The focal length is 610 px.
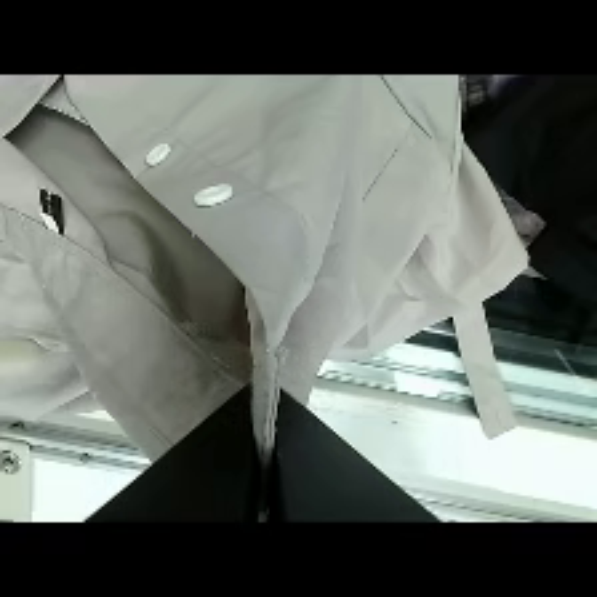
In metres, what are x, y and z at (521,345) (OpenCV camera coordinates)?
(0.184, 0.010, 0.430)

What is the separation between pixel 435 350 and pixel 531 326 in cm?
6.6

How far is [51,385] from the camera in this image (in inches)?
17.13

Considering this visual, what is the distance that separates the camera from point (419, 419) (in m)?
0.458

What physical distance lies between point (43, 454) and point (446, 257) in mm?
342

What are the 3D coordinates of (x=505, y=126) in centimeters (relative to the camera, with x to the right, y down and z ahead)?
(14.7, -12.2, 36.5)

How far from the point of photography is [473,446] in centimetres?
46.6

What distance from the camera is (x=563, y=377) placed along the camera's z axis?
0.438 metres

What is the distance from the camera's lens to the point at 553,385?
0.440 meters

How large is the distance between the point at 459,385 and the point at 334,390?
0.297 ft

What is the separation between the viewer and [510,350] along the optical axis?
43.2cm

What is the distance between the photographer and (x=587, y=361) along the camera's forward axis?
43.2 centimetres

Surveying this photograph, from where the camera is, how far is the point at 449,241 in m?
0.378

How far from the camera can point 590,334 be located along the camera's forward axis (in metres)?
0.424

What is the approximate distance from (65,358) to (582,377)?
0.365 m

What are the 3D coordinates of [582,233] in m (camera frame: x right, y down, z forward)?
(0.204, -0.062, 0.388)

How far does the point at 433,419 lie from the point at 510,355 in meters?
0.073
